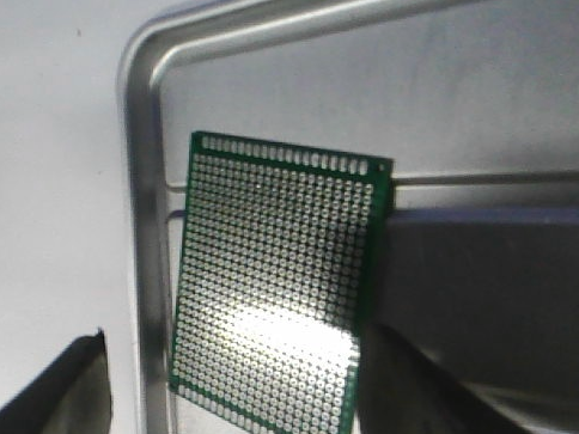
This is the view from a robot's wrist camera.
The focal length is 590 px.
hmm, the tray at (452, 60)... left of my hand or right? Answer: right
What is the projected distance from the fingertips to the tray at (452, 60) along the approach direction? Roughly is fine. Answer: 3 cm
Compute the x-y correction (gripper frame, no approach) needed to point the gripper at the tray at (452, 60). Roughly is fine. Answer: 4 cm to the right and 6 cm up
